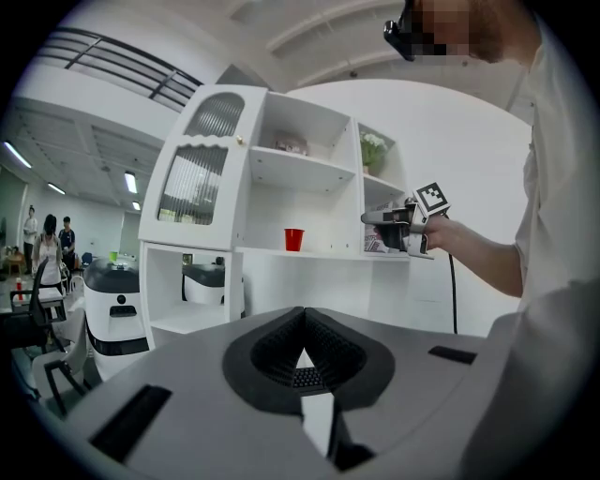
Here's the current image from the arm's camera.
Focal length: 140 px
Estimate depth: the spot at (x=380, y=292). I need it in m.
0.699 m, roughly.
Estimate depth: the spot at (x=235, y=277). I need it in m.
0.428 m, roughly.
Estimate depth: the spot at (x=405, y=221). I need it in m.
0.264 m, roughly.
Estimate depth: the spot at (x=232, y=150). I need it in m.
0.364 m, roughly.
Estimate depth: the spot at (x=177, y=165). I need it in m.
0.328 m, roughly.
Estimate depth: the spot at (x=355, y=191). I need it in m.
0.497 m, roughly.
